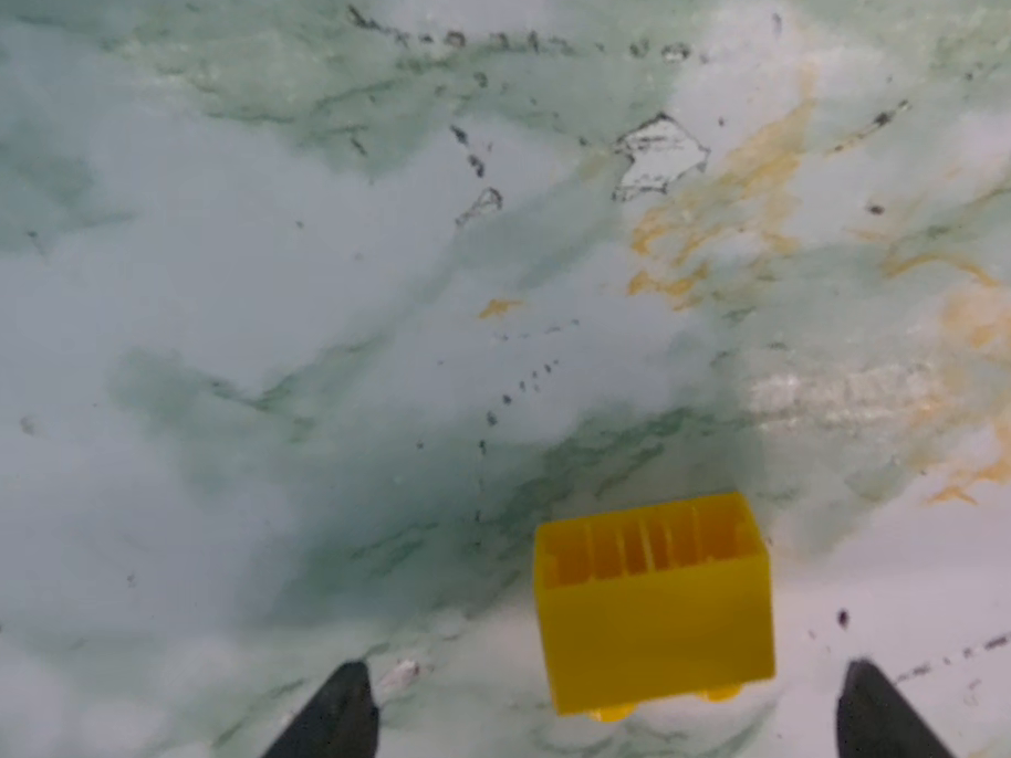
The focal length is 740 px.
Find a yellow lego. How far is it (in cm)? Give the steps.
Pixel: (648, 579)
Edge pixels: (540, 628), (769, 590)
Span in pixels = √((769 - 540)² + (628 - 590)²) = 232 px
Real span ≈ 3.1 cm
Distance = focal length · real span / span in pixels = 740 · 3.1 / 232 = 9.9 cm
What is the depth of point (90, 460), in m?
0.10
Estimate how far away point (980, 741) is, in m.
0.13
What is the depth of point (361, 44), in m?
0.09
